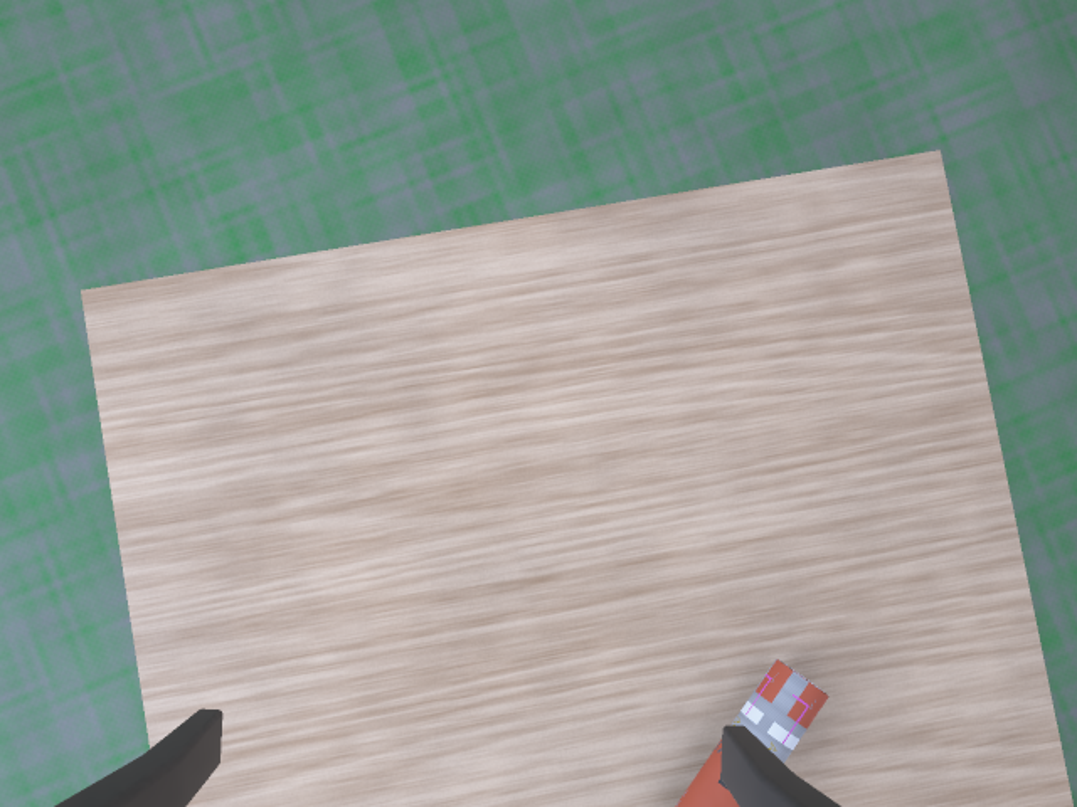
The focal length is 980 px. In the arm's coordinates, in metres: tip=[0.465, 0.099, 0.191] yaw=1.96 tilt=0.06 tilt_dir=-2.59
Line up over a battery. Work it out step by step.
Battery: pixel (768, 718)
Spot straight below the gripper: (484, 620)
Offset right in the picture ≈ 0.084 m
Offset up in the picture ≈ -0.022 m
Picture right, in the arm's axes = (cos(yaw), sin(yaw)) = (cos(1.96), sin(1.96)) = (-0.379, 0.925)
Picture up, in the arm's axes = (-sin(yaw), cos(yaw)) = (-0.925, -0.379)
Move = offset right · picture right + offset up · picture up = 0.084 · (-0.379, 0.925) + (-0.022) · (-0.925, -0.379) = (-0.011, 0.086) m
Target = tip + move = (0.465, 0.099) + (-0.011, 0.086) = (0.454, 0.185) m
Length of the move = √((-0.011)² + 0.086²) = 0.087 m
Lined up before moving (within 0.02 m)? 0.087 ≥ 0.02, so no
